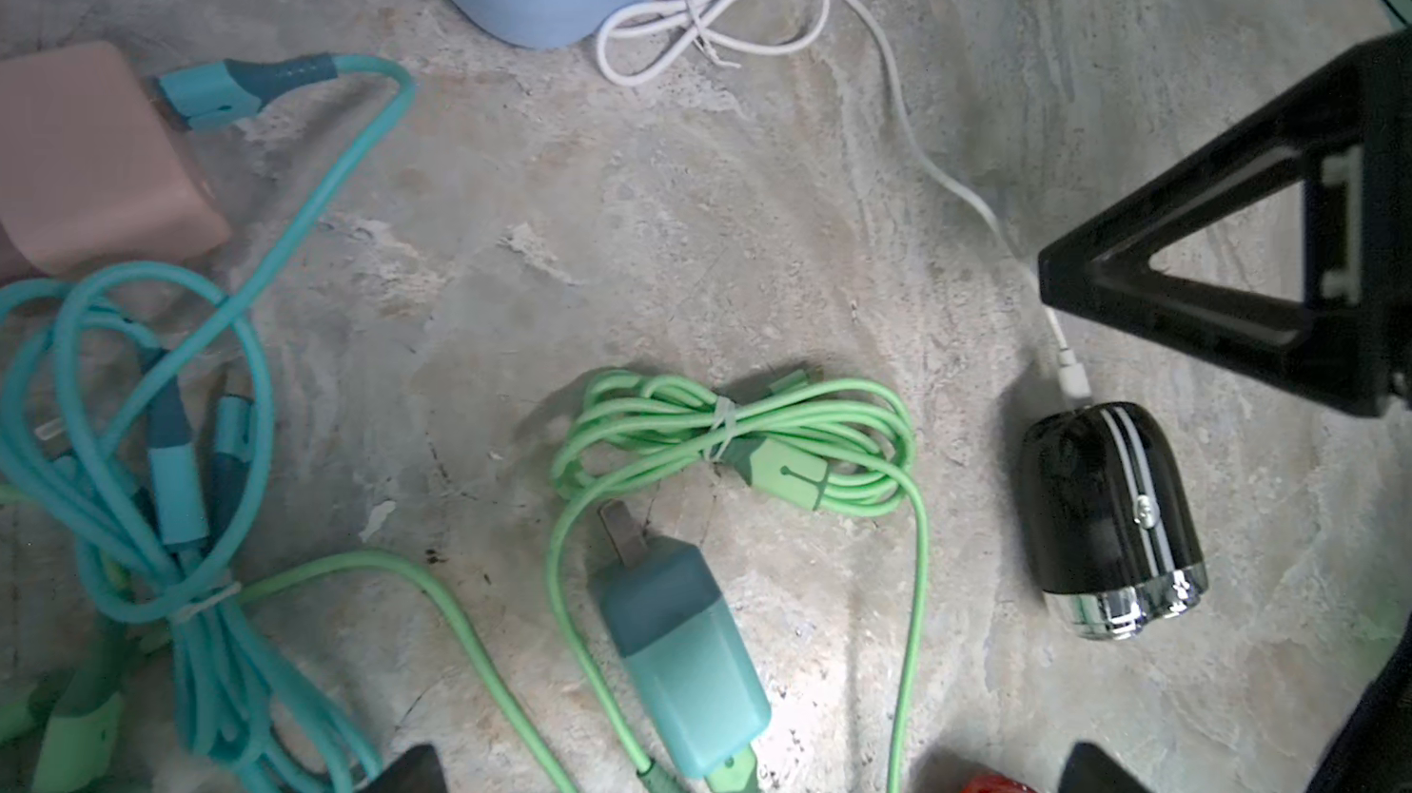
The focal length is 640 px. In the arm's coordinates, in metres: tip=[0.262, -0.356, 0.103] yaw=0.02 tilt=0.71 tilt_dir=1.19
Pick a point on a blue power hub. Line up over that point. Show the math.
Blue power hub: pixel (671, 623)
Spot straight below the gripper: (677, 682)
Gap right in the image ≈ -0.002 m
Gap up in the image ≈ 0.012 m
Image right, in the arm's axes = (cos(yaw), sin(yaw)) = (cos(0.02), sin(0.02)) = (1.000, 0.020)
Image up, in the arm's axes = (-sin(yaw), cos(yaw)) = (-0.020, 1.000)
Move = gap right × image right + gap up × image up = -0.002 × (1.000, 0.020) + 0.012 × (-0.020, 1.000) = (-0.002, 0.012) m
Target = tip + move = (0.262, -0.356) + (-0.002, 0.012) = (0.260, -0.344) m
Distance to move = √((-0.002)² + 0.012²) = 0.012 m
Already lined up (within 0.02 m)? 0.012 < 0.02, so yes
